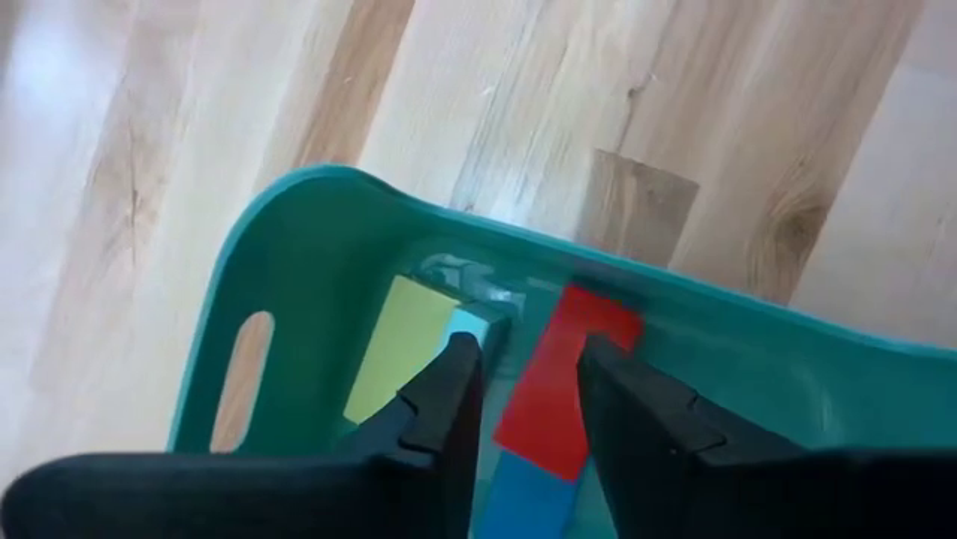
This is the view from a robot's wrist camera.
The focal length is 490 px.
### Robot, is the pale teal cube @ (471, 321) under 0.08 m from your finger tips? True or false?
true

### The yellow-green block @ (397, 345): how far in front of the fingers, along the direction the hand points?
Approx. 0.07 m.

### For alignment with the yellow-green block @ (397, 345), what lateral step should the arm take?
Roughly 0.04 m left.

